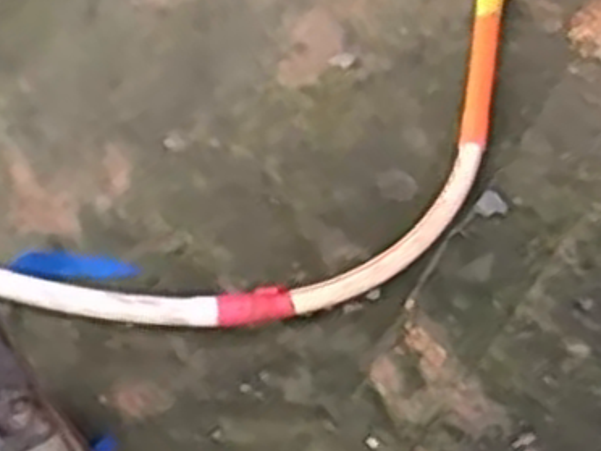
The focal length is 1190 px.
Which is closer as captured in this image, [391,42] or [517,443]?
[517,443]

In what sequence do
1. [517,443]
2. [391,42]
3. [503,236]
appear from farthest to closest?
1. [391,42]
2. [503,236]
3. [517,443]

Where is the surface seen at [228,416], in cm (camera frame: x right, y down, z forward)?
(-5.2, 14.0, 87.6)

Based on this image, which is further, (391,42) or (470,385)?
(391,42)

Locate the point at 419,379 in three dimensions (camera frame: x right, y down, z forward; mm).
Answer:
(89, 115, 886)

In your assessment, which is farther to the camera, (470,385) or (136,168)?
(136,168)

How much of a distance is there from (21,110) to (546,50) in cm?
47.0

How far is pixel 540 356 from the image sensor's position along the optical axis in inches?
34.83

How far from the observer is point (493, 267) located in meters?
0.935

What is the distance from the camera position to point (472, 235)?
0.960 meters

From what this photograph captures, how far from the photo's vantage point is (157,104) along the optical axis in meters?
1.061

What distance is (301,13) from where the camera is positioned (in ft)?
3.615

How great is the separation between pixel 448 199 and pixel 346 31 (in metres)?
0.217

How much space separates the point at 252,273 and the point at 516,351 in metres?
0.217

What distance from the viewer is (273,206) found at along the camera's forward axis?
3.243ft

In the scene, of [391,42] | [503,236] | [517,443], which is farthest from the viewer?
[391,42]

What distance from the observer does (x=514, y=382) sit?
34.39 inches

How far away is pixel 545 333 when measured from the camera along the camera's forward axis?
89.4 centimetres

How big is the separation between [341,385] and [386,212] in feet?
0.534

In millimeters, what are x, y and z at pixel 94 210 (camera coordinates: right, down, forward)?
(-170, -12, 1001)

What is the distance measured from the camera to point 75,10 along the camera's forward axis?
1.137 meters

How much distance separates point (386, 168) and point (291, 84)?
5.00 inches

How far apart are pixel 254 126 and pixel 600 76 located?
12.02 inches
